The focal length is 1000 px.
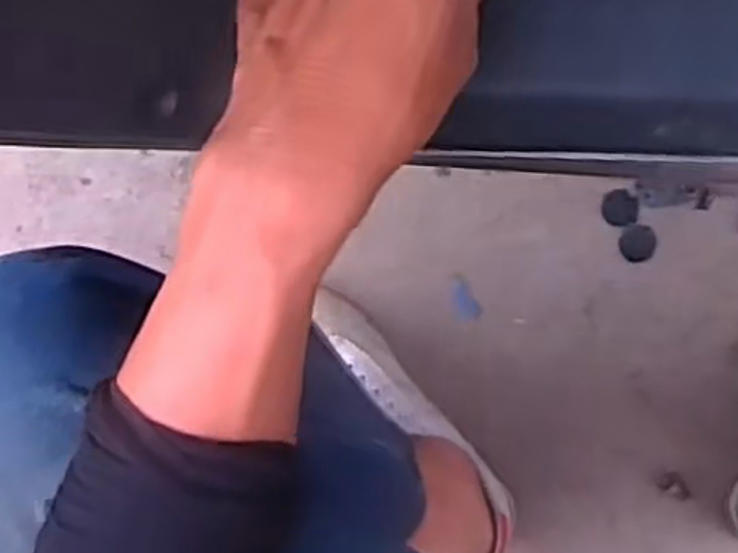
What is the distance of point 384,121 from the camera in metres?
0.334

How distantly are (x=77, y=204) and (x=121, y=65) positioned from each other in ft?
1.445

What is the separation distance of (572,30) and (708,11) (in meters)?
0.062

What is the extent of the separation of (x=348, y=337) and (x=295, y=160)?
454mm

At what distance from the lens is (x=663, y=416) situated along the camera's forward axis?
801 mm

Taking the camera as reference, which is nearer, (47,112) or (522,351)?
(47,112)

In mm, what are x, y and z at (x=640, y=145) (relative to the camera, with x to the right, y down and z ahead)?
(127, -61, 464)

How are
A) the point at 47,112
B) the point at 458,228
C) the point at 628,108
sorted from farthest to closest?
the point at 458,228 → the point at 628,108 → the point at 47,112

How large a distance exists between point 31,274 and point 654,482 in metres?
0.572

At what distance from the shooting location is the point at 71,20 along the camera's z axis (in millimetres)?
366

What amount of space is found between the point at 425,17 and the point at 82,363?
18.2 cm

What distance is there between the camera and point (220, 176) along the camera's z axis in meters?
0.335

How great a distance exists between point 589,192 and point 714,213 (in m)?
0.102

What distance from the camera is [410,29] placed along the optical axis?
0.339 meters

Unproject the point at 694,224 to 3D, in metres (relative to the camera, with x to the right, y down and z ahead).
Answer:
(0.262, -0.042, 0.793)

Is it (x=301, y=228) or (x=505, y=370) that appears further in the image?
(x=505, y=370)

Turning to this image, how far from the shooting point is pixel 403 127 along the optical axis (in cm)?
34.0

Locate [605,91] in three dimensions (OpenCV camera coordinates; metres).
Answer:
(0.108, -0.084, 0.450)

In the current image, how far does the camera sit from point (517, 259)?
794 mm

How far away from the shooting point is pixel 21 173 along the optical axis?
0.802 m

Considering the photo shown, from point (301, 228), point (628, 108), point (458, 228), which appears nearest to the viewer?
point (301, 228)

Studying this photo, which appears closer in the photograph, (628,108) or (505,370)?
(628,108)

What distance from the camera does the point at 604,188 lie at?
2.649 ft
